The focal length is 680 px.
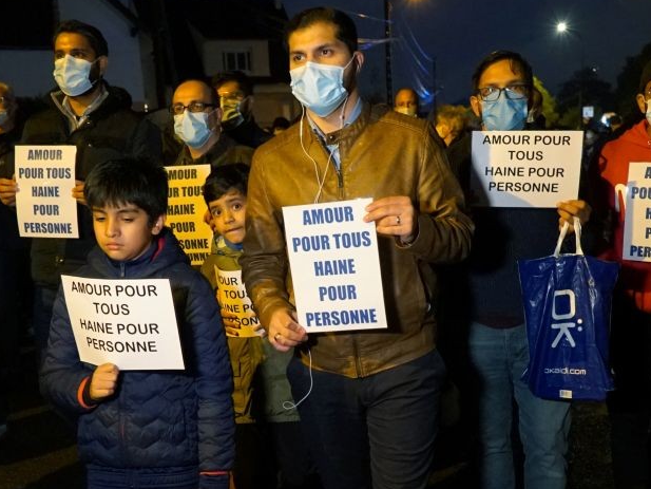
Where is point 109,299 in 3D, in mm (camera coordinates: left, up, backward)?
(812, -207, -2561)

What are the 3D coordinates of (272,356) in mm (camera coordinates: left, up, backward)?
(266, -567, -3423)

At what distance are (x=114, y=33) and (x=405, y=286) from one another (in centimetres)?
3124

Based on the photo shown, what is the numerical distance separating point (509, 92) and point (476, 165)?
1.21ft

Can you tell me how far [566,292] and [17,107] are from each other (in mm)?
4900

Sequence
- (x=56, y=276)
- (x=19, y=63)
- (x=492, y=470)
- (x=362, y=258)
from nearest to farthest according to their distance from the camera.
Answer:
(x=362, y=258) → (x=492, y=470) → (x=56, y=276) → (x=19, y=63)

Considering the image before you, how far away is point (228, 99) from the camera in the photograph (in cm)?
554

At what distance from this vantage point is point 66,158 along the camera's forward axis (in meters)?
3.90

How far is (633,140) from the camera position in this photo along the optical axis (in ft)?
11.0

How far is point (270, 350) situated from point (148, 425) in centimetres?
92

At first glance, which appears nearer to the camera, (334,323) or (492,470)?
(334,323)

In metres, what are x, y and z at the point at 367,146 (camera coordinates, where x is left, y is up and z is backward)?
(-0.16, 0.36, -2.51)

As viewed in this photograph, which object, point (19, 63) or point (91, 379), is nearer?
point (91, 379)

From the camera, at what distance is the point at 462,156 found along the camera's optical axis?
3216mm

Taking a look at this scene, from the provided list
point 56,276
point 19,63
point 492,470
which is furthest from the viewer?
point 19,63

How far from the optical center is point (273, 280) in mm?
2660

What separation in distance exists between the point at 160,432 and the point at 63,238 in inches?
71.7

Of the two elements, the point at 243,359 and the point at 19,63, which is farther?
the point at 19,63

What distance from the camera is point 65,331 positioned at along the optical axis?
109 inches

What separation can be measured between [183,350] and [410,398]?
90 centimetres

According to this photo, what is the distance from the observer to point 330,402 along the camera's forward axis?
259 centimetres

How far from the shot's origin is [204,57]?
3843cm

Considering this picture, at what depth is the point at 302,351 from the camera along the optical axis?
8.79ft
